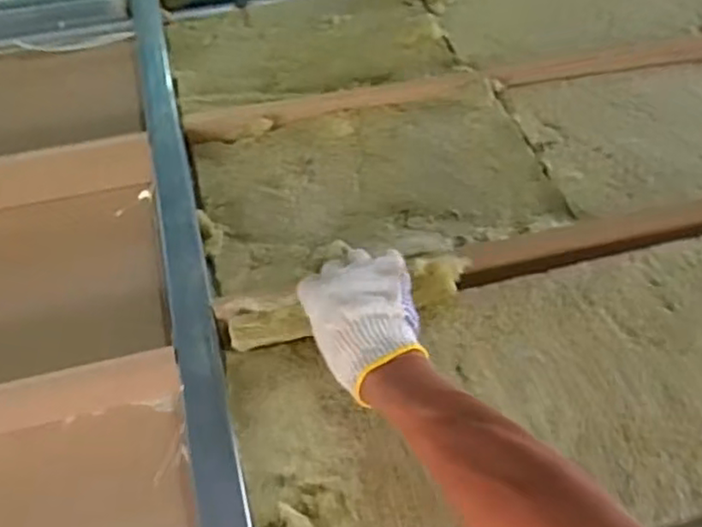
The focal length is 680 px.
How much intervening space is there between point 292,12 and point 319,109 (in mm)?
240

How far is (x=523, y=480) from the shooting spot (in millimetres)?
360

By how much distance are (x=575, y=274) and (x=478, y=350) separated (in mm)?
140

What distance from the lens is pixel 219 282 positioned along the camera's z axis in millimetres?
720

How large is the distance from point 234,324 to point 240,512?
0.170 metres

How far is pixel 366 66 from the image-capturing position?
94.4 centimetres

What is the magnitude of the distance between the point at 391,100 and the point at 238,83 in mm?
212

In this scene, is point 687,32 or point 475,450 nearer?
point 475,450

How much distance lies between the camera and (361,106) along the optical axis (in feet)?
2.896

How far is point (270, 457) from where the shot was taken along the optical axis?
56.8 cm

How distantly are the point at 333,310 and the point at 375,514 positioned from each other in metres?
0.163

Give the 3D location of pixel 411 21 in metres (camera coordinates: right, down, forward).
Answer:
(0.088, -0.352, 0.994)

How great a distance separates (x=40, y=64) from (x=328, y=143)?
535 millimetres

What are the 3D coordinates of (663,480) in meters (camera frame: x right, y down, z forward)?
(0.253, 0.176, 0.553)

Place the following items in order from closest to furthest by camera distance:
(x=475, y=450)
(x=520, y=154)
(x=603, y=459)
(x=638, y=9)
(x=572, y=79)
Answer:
(x=475, y=450), (x=603, y=459), (x=520, y=154), (x=572, y=79), (x=638, y=9)

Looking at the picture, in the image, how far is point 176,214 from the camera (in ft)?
2.417

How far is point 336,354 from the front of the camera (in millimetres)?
541

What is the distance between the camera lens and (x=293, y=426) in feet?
1.925

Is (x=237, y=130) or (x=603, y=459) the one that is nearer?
(x=603, y=459)

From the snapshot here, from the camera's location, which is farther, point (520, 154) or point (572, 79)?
point (572, 79)

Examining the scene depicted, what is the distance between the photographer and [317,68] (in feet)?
3.112

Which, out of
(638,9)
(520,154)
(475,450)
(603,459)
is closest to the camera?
(475,450)

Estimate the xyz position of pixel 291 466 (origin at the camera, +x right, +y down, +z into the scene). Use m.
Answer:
(-0.049, 0.168, 0.563)
